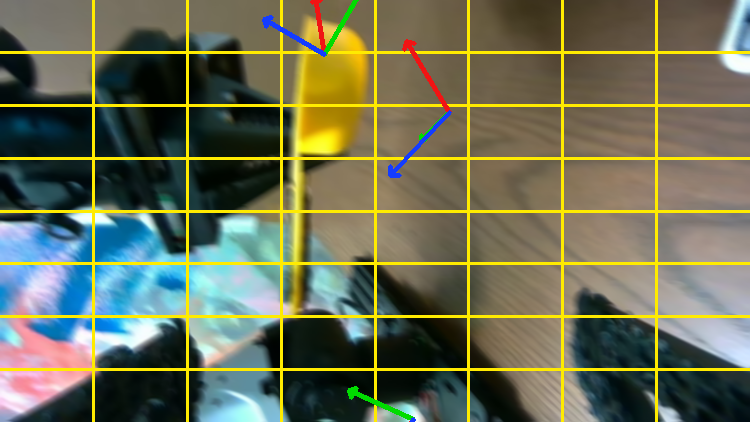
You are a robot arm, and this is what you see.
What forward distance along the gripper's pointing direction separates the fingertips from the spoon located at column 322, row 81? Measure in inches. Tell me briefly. 3.9 inches along the approach axis.
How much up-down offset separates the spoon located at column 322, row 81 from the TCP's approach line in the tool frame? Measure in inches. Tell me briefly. Should be 2.1 inches up.
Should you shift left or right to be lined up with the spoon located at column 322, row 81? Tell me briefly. Easy: left.
